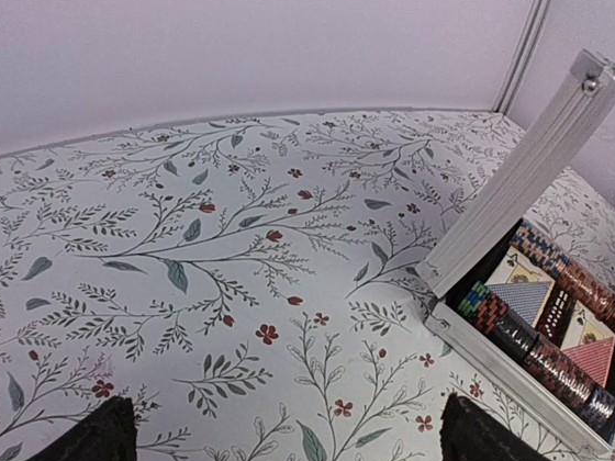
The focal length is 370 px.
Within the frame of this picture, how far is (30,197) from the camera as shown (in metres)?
0.33

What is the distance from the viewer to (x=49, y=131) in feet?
1.35

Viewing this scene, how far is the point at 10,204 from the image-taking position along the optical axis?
0.31 meters

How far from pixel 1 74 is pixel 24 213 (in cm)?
19.6

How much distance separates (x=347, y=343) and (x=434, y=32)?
579mm

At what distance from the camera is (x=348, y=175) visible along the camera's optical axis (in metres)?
0.45

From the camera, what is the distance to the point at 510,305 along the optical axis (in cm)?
30.3

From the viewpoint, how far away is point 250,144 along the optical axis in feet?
1.51

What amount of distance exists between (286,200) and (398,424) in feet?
0.80

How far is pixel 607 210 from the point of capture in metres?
0.55

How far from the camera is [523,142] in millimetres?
191

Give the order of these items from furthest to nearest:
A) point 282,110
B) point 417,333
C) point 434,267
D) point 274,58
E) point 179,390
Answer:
point 282,110
point 274,58
point 417,333
point 434,267
point 179,390

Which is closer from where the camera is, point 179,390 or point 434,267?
point 179,390

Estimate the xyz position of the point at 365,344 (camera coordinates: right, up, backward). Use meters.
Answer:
(0.046, -0.089, -0.283)

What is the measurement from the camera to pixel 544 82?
70.0 centimetres

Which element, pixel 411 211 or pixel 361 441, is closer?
pixel 361 441

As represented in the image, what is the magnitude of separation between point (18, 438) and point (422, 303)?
1.115ft

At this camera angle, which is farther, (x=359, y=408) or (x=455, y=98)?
(x=455, y=98)

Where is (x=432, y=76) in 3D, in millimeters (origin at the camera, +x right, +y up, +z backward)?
(246, 300, -663)

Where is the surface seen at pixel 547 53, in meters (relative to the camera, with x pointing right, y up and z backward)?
(0.550, 0.401, -0.669)

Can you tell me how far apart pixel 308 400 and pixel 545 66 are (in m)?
0.86

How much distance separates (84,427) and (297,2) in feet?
1.74

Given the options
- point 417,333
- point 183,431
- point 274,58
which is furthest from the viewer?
point 274,58
